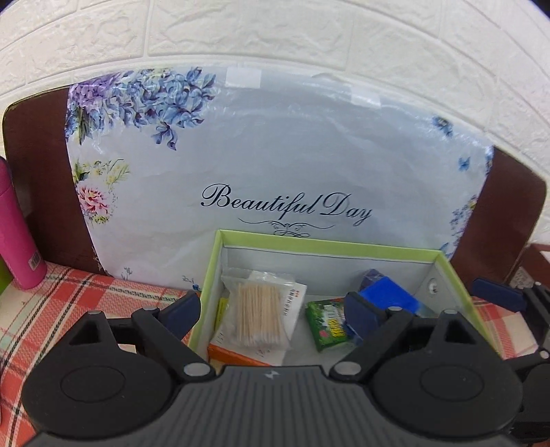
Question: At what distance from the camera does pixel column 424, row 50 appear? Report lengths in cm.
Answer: Somewhere near 17.5 cm.

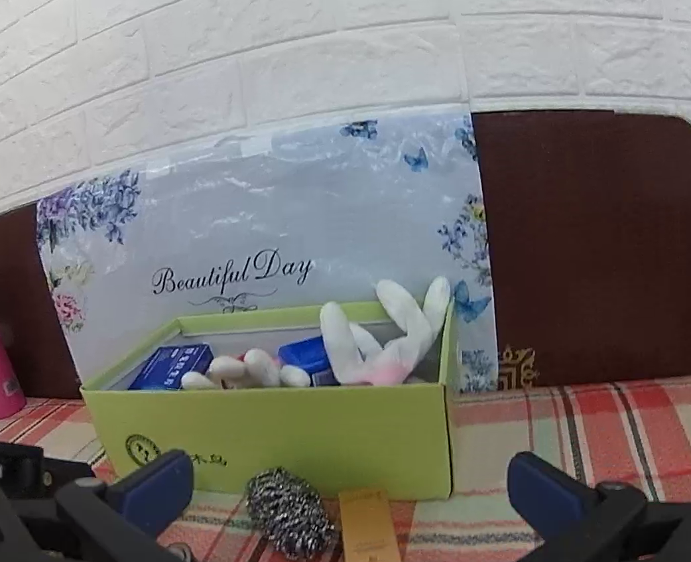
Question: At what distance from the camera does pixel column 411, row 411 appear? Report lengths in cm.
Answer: Somewhere near 27.7 cm.

